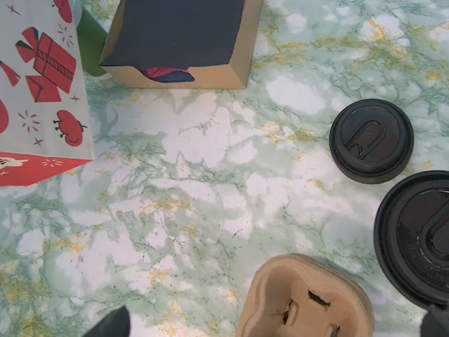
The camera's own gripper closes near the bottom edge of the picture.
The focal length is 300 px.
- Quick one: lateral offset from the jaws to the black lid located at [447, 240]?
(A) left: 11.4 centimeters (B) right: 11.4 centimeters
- B
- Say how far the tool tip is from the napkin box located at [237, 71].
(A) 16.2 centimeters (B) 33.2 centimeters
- B
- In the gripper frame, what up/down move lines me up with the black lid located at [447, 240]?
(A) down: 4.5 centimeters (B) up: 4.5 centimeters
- A
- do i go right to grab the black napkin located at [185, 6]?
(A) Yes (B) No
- B
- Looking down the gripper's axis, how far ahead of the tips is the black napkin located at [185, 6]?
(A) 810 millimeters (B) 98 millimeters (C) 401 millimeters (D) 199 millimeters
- C
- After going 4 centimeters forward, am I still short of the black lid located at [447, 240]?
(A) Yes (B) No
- A
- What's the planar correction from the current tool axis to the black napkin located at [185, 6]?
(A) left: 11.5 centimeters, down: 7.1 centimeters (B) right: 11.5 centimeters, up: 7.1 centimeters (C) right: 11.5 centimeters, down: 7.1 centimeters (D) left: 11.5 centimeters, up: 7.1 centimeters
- D
